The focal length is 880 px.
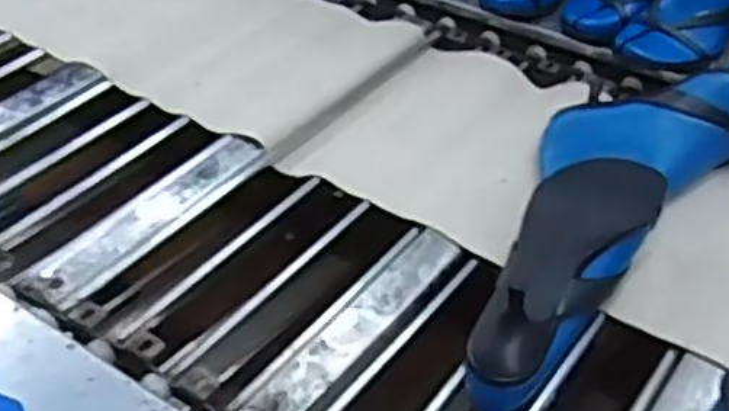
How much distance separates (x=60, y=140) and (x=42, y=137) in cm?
1.9

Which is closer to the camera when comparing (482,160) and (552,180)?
(552,180)

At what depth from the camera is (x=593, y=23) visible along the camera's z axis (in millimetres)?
1003

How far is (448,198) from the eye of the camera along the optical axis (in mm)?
898

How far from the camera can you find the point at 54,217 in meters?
0.92

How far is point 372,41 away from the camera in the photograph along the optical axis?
113.7 centimetres

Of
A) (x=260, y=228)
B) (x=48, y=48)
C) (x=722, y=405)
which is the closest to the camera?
(x=722, y=405)

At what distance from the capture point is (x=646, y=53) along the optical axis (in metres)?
0.97

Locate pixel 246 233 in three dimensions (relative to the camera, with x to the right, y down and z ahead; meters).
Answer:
(-0.116, 0.026, 0.884)

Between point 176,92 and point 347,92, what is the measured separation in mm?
204

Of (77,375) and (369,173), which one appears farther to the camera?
(369,173)

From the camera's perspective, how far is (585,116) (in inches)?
34.26

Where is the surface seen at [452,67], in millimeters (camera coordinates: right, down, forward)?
(109, -172, 1079)

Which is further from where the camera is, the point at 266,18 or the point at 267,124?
the point at 266,18

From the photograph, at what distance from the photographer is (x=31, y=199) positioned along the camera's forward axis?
93.6cm

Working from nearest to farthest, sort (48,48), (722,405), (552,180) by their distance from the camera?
1. (722,405)
2. (552,180)
3. (48,48)

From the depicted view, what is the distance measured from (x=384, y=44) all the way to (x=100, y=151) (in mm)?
370

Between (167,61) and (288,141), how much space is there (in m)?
0.24

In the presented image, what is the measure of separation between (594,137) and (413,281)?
0.786 ft

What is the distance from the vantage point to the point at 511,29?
44.10 inches

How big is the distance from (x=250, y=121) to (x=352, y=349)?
0.37 m

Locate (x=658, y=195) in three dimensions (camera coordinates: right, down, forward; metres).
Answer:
(0.263, -0.009, 0.768)

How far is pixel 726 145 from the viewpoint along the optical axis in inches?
33.97
